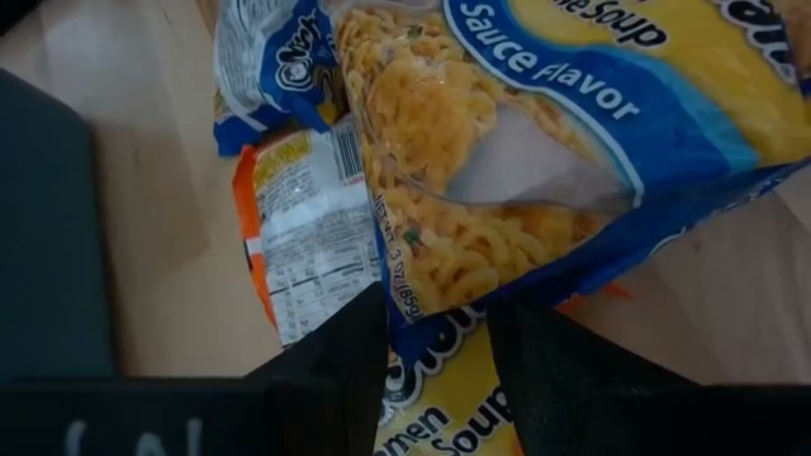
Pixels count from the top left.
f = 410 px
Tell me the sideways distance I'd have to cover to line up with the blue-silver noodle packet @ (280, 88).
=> Left: 5.5cm.
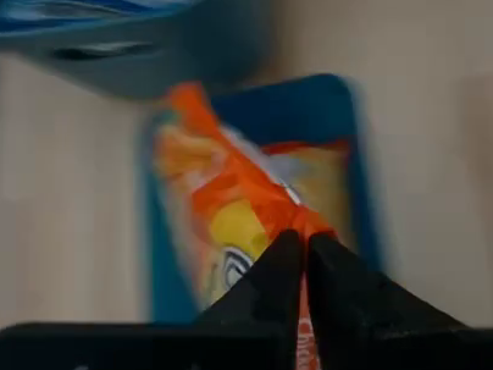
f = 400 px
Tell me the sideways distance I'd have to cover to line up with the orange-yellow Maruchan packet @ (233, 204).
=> Left: 2.4cm.
